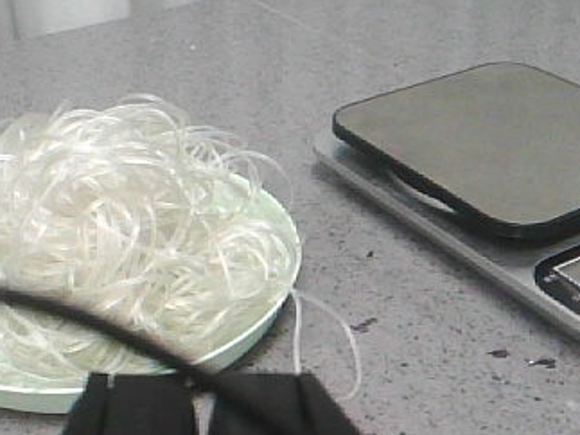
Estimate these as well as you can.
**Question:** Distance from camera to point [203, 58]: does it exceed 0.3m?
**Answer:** yep

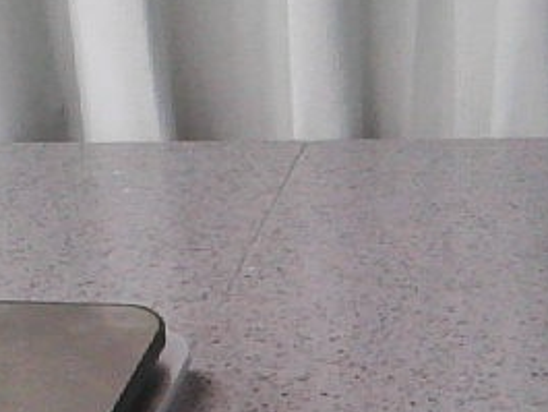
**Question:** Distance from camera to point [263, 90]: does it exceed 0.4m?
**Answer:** yep

